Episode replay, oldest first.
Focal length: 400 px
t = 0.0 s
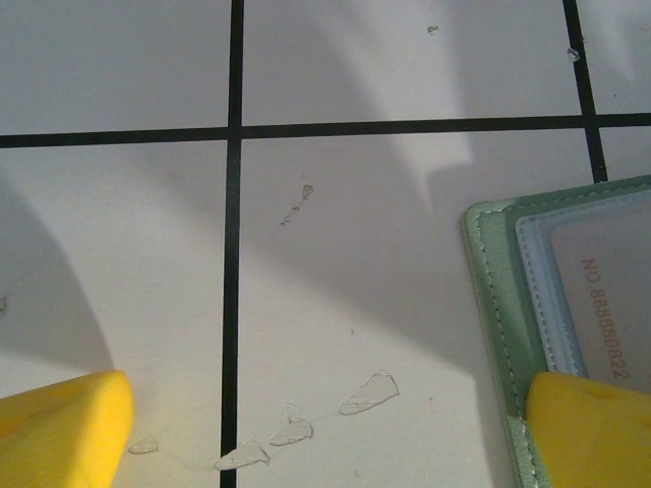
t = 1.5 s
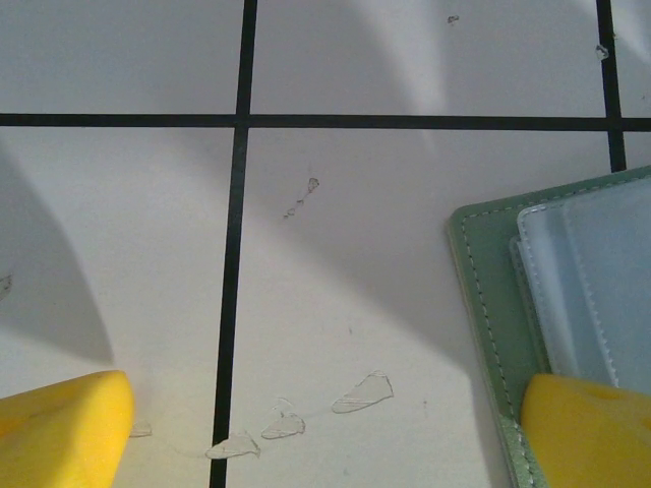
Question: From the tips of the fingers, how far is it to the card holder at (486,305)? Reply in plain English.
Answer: The straight-line distance between the gripper tips and the card holder at (486,305) is 4.3 centimetres.

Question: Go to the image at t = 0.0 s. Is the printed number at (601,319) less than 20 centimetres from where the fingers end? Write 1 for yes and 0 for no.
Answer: 1

